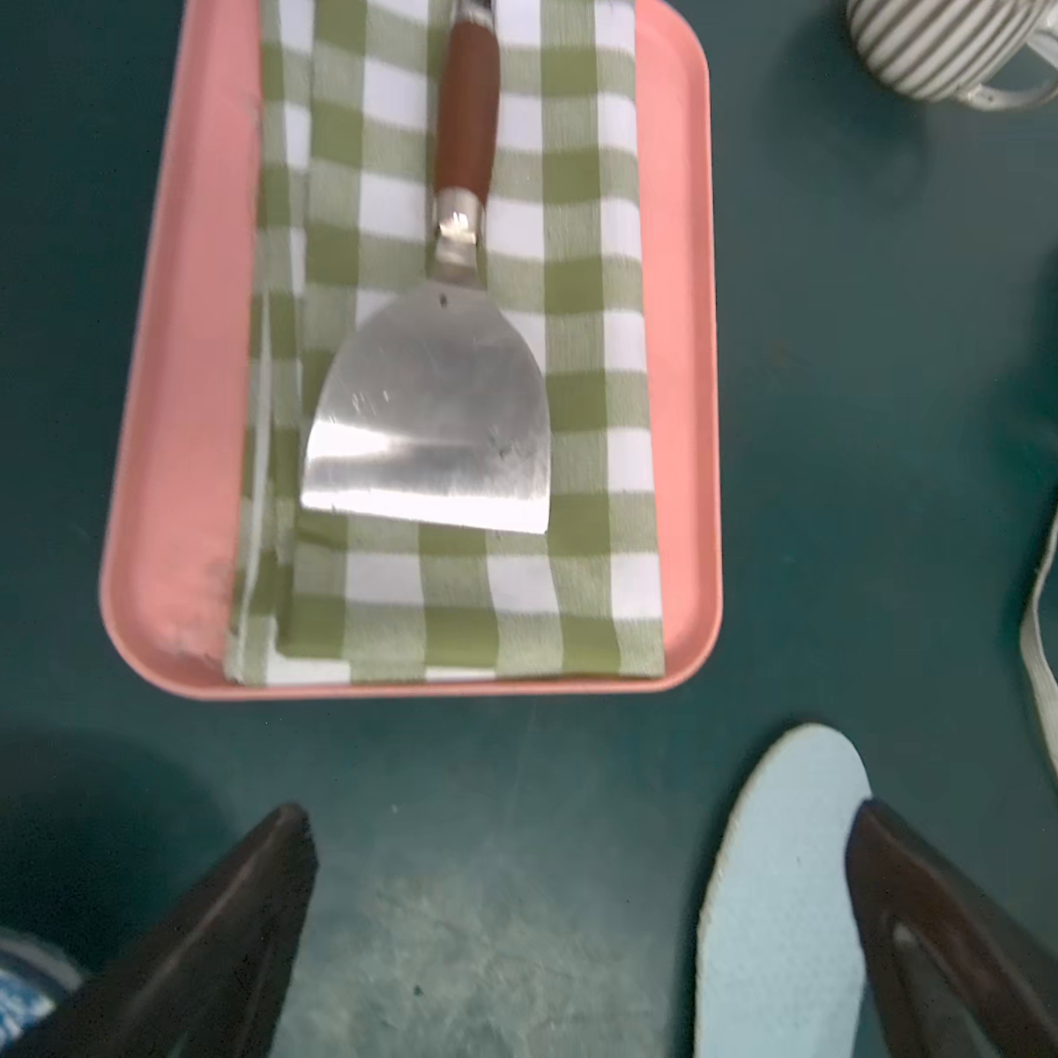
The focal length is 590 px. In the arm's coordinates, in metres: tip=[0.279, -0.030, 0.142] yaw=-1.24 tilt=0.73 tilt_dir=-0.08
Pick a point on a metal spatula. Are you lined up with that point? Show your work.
Metal spatula: pixel (435, 420)
Where the gripper would land if lowered vertically: (456, 729)
Gap right in the image ≈ -0.014 m
Gap up in the image ≈ 0.102 m
Image right, in the arm's axes = (cos(yaw), sin(yaw)) = (cos(-1.24), sin(-1.24)) = (0.325, -0.946)
Image up, in the arm's axes = (-sin(yaw), cos(yaw)) = (0.946, 0.325)
Move = gap right × image right + gap up × image up = -0.014 × (0.325, -0.946) + 0.102 × (0.946, 0.325) = (0.092, 0.046) m
New position = tip + move = (0.279, -0.030) + (0.092, 0.046) = (0.371, 0.016) m
Distance to move = √(0.092² + 0.046²) = 0.103 m
Lined up (within 0.02 m)? 0.103 ≥ 0.02, so no
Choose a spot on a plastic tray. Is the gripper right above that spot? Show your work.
Plastic tray: pixel (175, 368)
Where the gripper would land if lowered vertically: (456, 729)
Gap right in the image ≈ -0.100 m
Gap up in the image ≈ 0.118 m
Image right, in the arm's axes = (cos(yaw), sin(yaw)) = (cos(-1.24), sin(-1.24)) = (0.325, -0.946)
Image up, in the arm's axes = (-sin(yaw), cos(yaw)) = (0.946, 0.325)
Move = gap right × image right + gap up × image up = -0.100 × (0.325, -0.946) + 0.118 × (0.946, 0.325) = (0.079, 0.133) m
New position = tip + move = (0.279, -0.030) + (0.079, 0.133) = (0.358, 0.103) m
Distance to move = √(0.079² + 0.133²) = 0.155 m
Lined up (within 0.02 m)? 0.155 ≥ 0.02, so no
